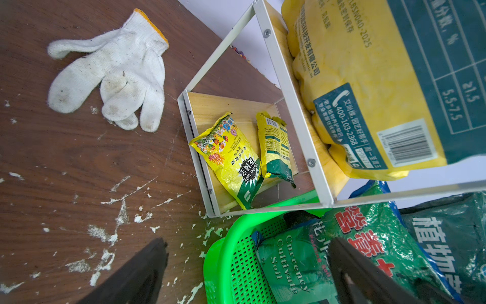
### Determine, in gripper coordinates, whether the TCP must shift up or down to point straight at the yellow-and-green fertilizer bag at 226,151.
Down

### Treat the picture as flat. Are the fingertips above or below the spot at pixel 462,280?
Above

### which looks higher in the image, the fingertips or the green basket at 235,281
The fingertips

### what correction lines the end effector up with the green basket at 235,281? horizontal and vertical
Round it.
0.02m to the left and 0.21m down

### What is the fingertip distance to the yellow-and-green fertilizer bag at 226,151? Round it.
About 0.19m

